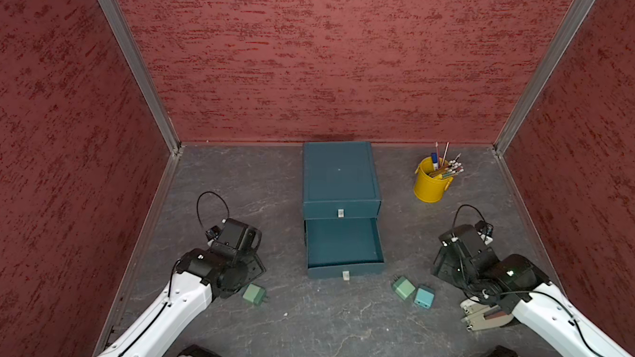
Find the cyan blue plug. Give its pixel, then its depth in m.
(424, 298), 0.867 m
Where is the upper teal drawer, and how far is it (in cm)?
(321, 209), 82.8 cm
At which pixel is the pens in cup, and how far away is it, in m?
(447, 167), 0.951 m
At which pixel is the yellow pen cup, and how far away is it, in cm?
(429, 189), 103.9 cm
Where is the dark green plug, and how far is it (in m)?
(254, 293), 0.868 m
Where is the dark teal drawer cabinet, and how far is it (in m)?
(345, 212), 0.831 m
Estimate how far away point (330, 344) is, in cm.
81.5
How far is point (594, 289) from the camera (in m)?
0.85
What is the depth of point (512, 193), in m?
1.16
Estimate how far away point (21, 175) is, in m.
0.64
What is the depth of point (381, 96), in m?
1.11
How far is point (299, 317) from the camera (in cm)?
85.5
